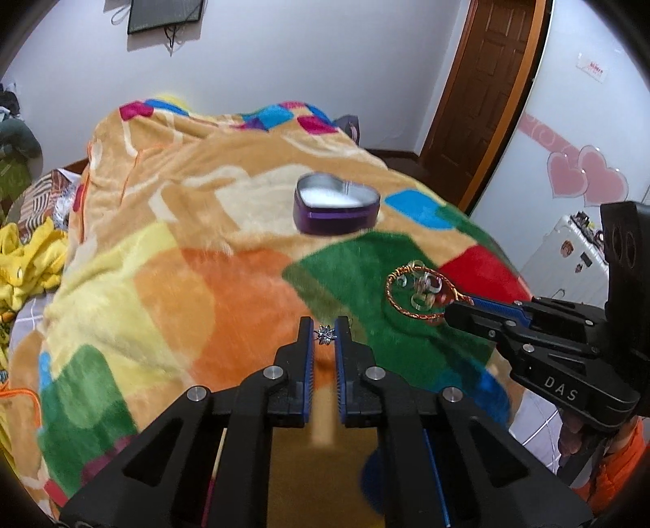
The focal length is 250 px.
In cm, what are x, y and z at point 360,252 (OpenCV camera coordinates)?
(3.5, -1.0, 24.7)

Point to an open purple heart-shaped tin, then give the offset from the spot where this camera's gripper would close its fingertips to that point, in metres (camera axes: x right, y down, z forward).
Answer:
[336,209], offset (0.011, -0.086, 0.111)

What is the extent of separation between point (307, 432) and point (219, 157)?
0.351 metres

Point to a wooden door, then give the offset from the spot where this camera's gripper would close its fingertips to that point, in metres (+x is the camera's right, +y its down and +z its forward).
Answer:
(488, 94), offset (1.205, -1.277, 1.102)

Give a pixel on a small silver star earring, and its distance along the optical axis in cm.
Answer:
(326, 335), 11.6 cm

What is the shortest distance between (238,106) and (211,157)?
1.219 meters

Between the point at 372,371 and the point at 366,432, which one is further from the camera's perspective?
the point at 366,432

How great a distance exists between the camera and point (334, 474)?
0.095 m

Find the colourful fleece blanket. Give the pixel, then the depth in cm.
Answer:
(163,285), 13.6 cm

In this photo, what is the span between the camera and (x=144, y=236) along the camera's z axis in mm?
173

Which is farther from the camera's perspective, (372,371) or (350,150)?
(350,150)

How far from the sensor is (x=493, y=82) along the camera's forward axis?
1148 millimetres

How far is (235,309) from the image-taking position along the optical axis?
14.4 centimetres

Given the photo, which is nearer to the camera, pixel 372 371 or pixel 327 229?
pixel 372 371

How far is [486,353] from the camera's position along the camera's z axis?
0.176 m

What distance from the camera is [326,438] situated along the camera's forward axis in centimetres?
11.0

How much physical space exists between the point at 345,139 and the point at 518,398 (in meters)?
0.758

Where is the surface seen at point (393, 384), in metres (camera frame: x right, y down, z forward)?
(0.022, 0.040, 0.073)

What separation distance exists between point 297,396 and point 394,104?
6.892ft

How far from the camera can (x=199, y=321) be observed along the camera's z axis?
13.1 centimetres

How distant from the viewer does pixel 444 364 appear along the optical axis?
0.163 meters
